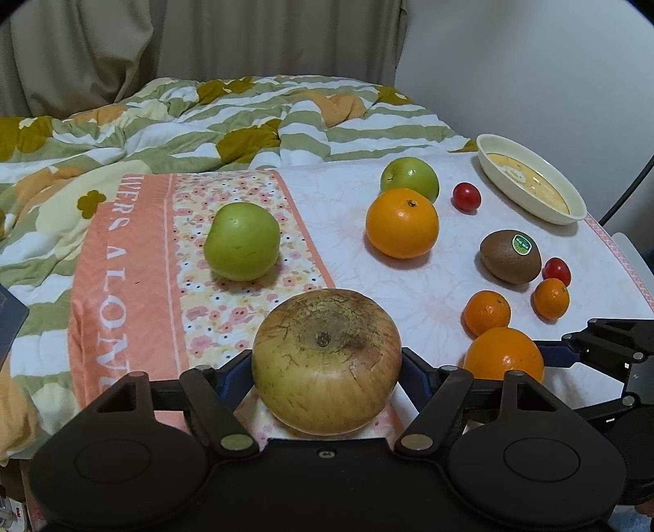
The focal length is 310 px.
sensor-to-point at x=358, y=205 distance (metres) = 0.280
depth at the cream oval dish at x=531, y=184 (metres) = 0.383
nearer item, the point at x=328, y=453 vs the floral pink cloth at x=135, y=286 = point at x=328, y=453
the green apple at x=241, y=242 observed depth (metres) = 0.183
